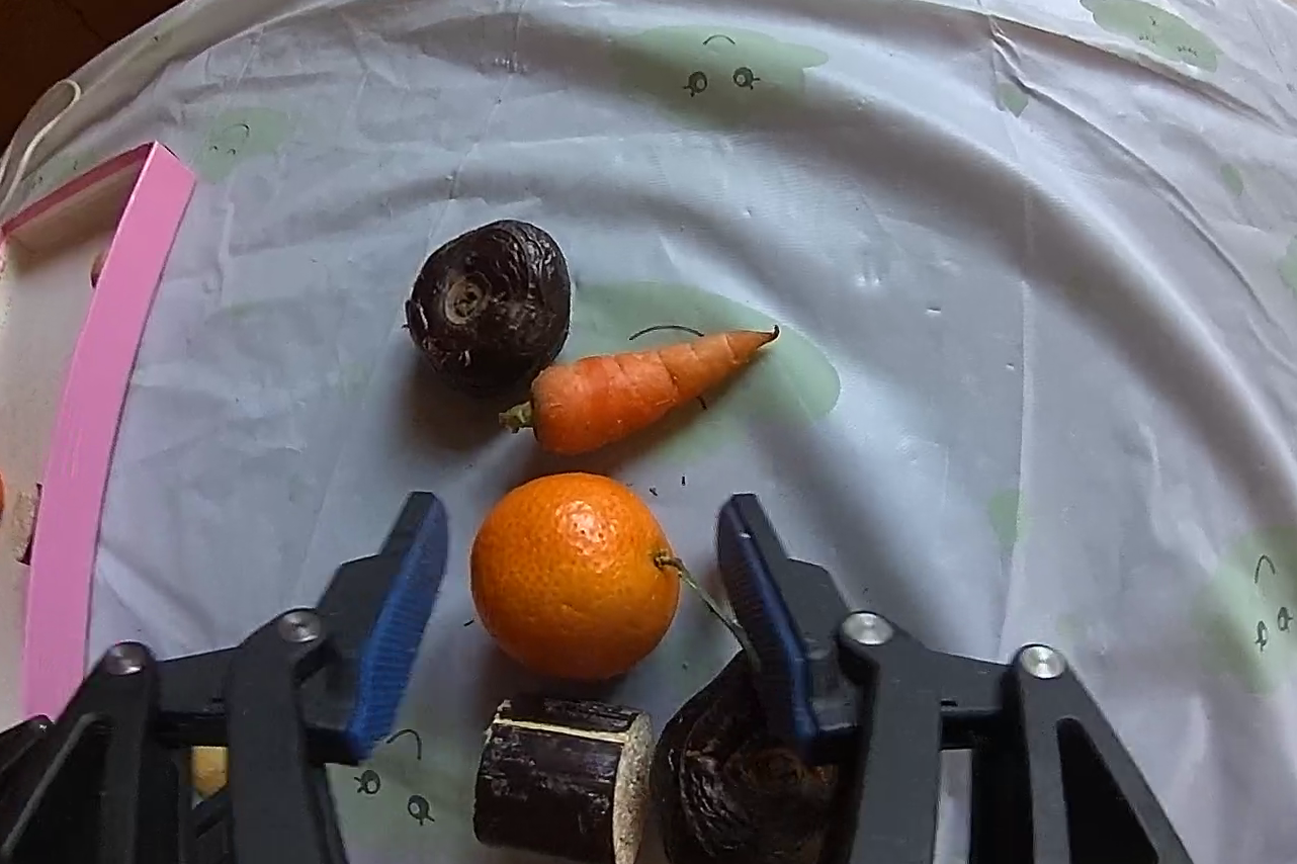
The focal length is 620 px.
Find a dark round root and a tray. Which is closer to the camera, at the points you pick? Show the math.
Dark round root: at (490, 304), depth ≈ 14.6 cm
Tray: at (79, 405), depth ≈ 17.4 cm
Depths: 14.6 < 17.4
Answer: dark round root
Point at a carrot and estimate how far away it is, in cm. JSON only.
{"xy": [646, 380], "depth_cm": 13.4}
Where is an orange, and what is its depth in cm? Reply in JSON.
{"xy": [575, 574], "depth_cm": 10.0}
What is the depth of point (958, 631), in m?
0.103
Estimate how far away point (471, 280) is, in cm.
15.0
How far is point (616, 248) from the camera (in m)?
0.166
